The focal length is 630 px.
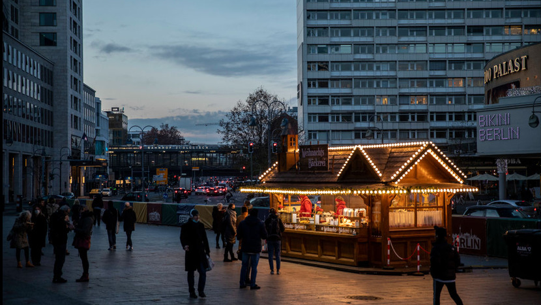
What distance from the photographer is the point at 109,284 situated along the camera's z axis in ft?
51.1

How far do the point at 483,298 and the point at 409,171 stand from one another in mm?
6026

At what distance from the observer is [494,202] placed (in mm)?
36548

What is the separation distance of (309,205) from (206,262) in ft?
32.4

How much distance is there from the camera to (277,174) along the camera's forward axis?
23726 mm

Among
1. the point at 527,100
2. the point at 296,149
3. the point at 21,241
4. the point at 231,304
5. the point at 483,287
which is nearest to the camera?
the point at 231,304

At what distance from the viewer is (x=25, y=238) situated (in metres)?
18.7

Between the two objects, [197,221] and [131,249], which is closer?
[197,221]

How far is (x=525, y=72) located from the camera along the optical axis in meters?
48.6

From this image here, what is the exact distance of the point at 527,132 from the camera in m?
41.4

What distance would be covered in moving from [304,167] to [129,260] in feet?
22.6

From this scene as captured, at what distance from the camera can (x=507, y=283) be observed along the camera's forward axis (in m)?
16.3

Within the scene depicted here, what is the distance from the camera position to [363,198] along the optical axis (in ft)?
64.0

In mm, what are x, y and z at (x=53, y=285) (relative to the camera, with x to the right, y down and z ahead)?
(-5291, 3246, 15372)

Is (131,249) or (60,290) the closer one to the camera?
(60,290)

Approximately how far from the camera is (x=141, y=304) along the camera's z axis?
42.1 feet

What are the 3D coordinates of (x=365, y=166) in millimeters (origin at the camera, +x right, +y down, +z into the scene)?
(2996, 450, 19698)

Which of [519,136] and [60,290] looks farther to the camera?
[519,136]

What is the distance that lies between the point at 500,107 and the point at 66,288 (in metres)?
35.3

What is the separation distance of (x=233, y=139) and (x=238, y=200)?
460 inches

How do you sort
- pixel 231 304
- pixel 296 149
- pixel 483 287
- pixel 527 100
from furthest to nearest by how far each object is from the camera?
pixel 527 100, pixel 296 149, pixel 483 287, pixel 231 304

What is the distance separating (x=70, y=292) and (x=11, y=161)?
65.4 metres

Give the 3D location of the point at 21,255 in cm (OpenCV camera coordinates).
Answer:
(-895, 368, 2267)
